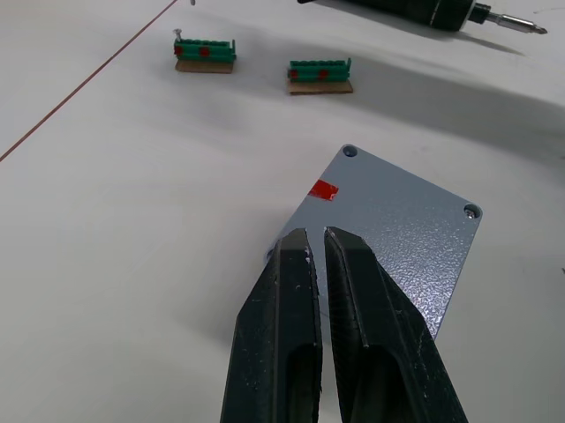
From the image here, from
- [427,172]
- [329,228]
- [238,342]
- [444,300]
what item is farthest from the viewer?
[427,172]

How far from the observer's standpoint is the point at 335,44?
0.31 m

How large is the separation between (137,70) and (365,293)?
0.28 meters

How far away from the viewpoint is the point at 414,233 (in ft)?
0.47

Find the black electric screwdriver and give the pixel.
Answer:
(441, 10)

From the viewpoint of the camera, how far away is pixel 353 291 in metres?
0.07

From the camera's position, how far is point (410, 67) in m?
0.30

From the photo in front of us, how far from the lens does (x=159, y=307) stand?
0.580 feet

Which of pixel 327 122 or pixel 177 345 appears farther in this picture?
pixel 327 122

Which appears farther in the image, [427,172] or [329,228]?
[427,172]

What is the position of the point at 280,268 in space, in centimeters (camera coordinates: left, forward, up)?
(0.1, 7.3, -1.2)

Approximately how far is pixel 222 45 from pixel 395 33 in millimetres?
168

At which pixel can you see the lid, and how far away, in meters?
(387,238), 0.141 meters

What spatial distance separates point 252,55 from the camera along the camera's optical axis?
0.980 ft

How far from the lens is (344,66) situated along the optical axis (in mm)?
265

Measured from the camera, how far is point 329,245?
86 millimetres

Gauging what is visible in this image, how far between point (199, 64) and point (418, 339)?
0.28m

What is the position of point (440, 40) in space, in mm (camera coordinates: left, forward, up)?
(-145, 321, 158)

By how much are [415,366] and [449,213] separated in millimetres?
104
